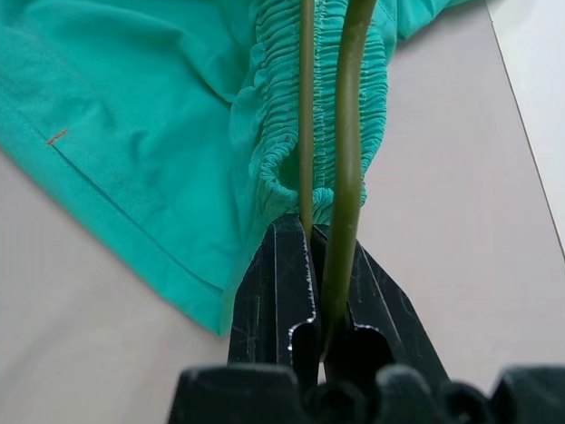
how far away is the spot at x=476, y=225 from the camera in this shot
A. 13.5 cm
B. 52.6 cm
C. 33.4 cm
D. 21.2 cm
D.
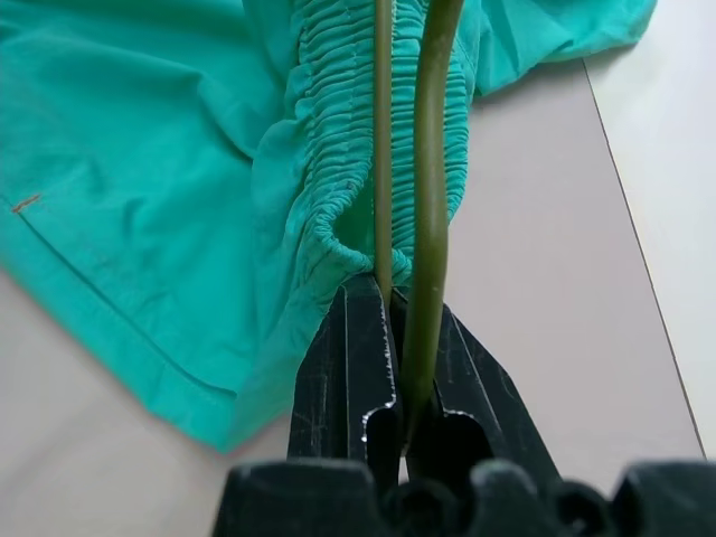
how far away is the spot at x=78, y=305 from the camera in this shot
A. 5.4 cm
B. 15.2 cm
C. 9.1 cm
B.
